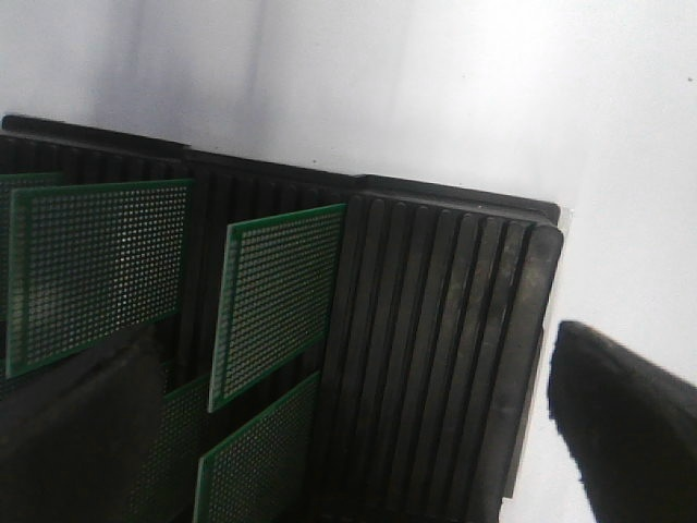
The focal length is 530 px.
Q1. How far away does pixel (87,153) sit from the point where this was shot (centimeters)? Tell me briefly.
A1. The camera is 22.7 cm from pixel (87,153).

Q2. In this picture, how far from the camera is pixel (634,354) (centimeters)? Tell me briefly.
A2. The camera is 8.3 cm from pixel (634,354).

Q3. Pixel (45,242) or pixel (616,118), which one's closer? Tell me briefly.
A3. Pixel (45,242) is nearer.

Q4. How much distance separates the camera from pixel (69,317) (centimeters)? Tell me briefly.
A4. I'd say 18.4 cm.

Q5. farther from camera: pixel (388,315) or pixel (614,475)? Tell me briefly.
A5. Pixel (388,315), it's more distant.

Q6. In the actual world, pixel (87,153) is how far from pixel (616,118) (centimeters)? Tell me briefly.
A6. Close to 23.2 cm.

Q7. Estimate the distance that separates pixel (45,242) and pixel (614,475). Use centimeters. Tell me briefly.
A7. My estimate is 16.5 cm.

